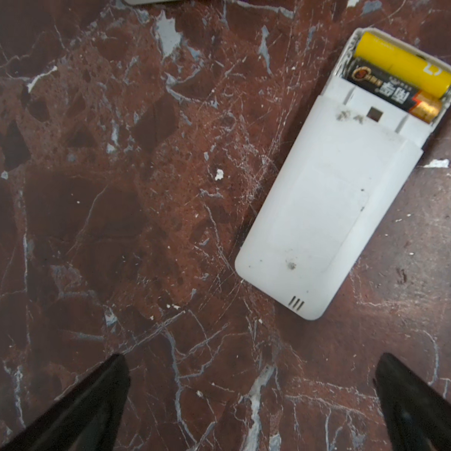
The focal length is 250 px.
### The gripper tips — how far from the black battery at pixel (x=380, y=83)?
That's about 12.6 cm.

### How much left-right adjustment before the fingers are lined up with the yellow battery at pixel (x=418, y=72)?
That's 7.4 cm to the right.

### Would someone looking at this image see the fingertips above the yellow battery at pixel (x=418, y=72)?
Nope.

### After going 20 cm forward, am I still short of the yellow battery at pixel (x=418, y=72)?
Nope

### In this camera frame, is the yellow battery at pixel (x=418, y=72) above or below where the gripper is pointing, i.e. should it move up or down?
Up.

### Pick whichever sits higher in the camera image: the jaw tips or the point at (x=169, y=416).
The jaw tips are higher in the camera image.

